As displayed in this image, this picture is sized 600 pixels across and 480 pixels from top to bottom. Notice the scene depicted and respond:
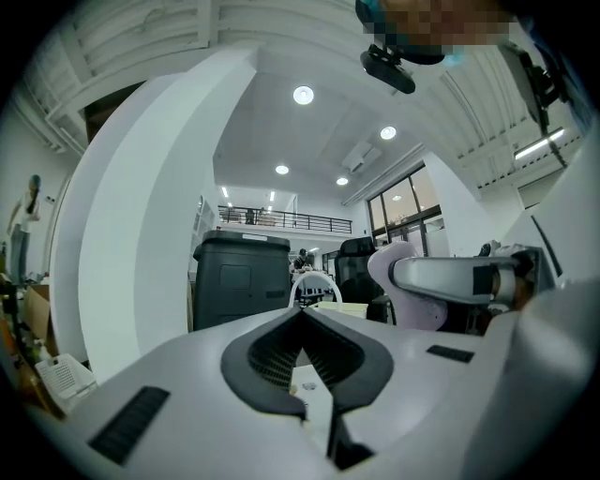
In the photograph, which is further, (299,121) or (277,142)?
(277,142)

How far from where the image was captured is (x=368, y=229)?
6.171 m

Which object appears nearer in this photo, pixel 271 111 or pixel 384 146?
pixel 271 111

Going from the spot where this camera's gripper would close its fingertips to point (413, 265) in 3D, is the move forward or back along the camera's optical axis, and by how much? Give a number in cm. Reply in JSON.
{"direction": "back", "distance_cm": 2.2}

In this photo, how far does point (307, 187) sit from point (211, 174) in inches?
178.11

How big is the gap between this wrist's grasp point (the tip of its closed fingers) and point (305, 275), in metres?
0.366

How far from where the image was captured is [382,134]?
3494 mm

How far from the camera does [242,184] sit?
582.8cm

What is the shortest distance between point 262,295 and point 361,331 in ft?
2.335

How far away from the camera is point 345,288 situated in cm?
120.8

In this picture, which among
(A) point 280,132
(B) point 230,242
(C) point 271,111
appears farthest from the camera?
(A) point 280,132

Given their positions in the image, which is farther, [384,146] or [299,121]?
[384,146]

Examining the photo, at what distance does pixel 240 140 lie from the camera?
3.963 metres

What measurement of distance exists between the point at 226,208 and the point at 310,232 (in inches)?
148.68

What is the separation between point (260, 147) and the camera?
169.44 inches

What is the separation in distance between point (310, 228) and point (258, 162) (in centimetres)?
350.9

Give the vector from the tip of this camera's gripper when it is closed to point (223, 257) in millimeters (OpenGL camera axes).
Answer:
(-390, -36, -536)

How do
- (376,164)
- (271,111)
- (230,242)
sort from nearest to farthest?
(230,242), (271,111), (376,164)

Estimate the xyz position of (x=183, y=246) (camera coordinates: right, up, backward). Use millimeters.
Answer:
(-343, -20, -343)

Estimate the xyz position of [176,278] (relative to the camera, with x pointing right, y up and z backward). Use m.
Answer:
(-0.337, -0.108, -0.304)

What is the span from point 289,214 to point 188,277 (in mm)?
5490

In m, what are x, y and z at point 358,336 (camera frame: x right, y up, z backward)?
(0.031, -0.052, -0.064)

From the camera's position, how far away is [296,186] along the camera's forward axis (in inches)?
241.11

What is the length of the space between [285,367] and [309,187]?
6.592 metres

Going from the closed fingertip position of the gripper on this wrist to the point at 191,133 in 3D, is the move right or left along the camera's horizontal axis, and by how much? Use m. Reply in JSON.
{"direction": "left", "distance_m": 0.305}

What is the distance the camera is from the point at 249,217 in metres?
5.635

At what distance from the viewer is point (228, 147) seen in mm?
4192
